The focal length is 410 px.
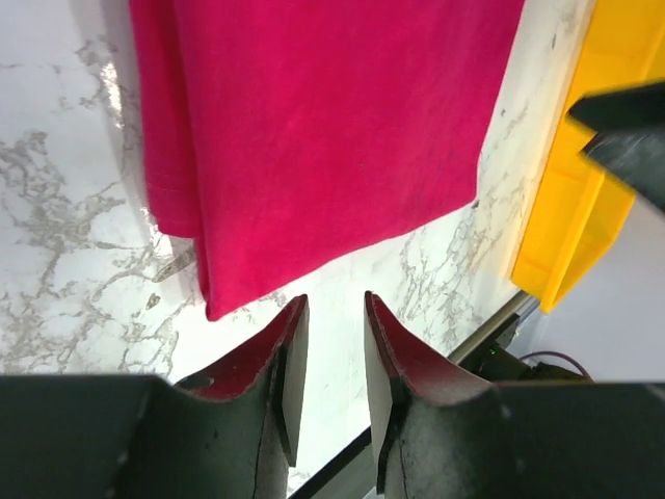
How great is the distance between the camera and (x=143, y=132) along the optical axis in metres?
0.146

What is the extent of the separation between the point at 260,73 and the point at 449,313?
0.367 metres

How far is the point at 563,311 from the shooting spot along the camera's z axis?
0.836 m

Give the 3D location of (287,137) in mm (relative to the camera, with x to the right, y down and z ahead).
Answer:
(-23, -52, 186)

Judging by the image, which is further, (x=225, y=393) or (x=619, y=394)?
(x=225, y=393)

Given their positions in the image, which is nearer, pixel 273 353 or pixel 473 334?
pixel 273 353

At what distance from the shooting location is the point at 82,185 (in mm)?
146

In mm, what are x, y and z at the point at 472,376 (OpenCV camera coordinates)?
(26, 24, 77)

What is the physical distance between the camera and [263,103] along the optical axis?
0.167 meters

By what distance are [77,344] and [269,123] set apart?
12.5 cm

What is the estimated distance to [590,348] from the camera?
32.37 inches

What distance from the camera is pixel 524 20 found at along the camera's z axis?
29.9 centimetres

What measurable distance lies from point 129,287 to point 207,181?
0.060 m

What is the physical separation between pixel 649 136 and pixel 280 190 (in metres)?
0.163

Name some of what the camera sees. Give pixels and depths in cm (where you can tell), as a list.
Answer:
- red t-shirt [322,134]: 19.9 cm
- yellow tray [597,177]

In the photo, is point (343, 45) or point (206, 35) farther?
point (343, 45)

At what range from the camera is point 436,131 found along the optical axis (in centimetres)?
24.9

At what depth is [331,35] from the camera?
0.176 meters
